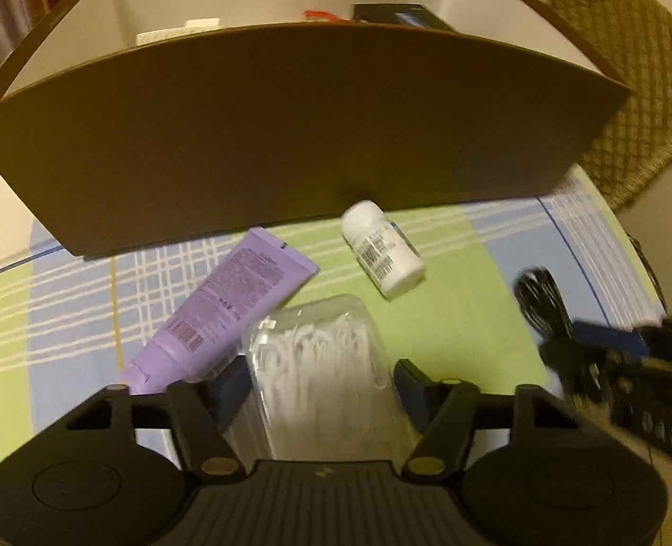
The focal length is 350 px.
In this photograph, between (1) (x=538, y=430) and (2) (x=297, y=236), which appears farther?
(2) (x=297, y=236)

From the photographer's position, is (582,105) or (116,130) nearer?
(116,130)

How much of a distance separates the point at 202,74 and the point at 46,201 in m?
0.101

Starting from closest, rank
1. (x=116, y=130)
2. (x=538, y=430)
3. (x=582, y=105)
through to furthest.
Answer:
(x=538, y=430) → (x=116, y=130) → (x=582, y=105)

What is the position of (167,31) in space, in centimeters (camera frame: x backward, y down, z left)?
(-21.7, -20.2, 13.7)

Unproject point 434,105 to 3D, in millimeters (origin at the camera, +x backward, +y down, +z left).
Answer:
(-137, -73, -43)

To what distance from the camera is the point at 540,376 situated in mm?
174

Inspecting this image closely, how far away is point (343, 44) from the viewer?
0.102 metres

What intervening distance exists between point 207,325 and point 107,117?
0.097 metres

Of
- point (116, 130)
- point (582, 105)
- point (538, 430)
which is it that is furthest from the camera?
point (582, 105)

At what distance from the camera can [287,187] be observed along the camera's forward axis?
0.169 meters

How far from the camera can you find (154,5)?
0.737 feet

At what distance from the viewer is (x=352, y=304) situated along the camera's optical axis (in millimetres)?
151

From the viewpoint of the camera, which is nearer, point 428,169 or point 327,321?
point 327,321

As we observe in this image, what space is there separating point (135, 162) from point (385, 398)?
14.2 centimetres

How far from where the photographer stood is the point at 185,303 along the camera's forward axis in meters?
0.154

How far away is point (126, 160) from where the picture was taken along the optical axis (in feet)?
0.403

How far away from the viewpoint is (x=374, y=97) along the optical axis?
5.05 inches

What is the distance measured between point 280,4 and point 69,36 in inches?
8.01

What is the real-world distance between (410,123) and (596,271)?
0.615 feet

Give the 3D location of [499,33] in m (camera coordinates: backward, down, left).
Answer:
(-0.232, -0.210, -0.145)

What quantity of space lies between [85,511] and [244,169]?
14.2cm

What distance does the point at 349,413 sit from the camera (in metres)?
0.130
